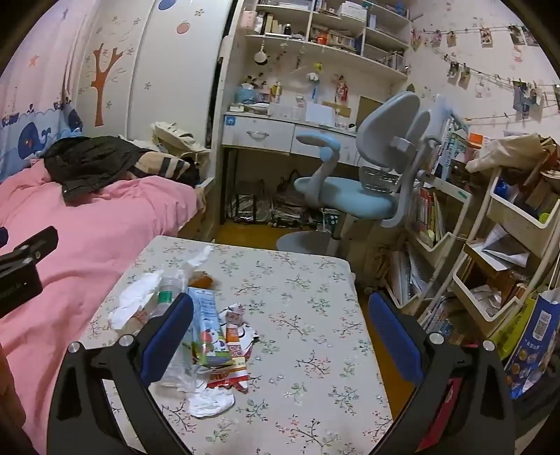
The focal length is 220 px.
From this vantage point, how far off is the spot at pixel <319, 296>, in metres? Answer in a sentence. The spot at pixel <319, 296> lies at roughly 0.435 metres from the camera.
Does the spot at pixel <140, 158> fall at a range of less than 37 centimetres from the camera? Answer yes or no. No.
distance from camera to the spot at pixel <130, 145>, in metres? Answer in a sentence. The distance between the lens and the spot at pixel <130, 145> is 0.752 metres.
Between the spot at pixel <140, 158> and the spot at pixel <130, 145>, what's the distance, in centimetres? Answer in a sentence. The spot at pixel <140, 158> and the spot at pixel <130, 145> sit about 17.5 centimetres from each other.
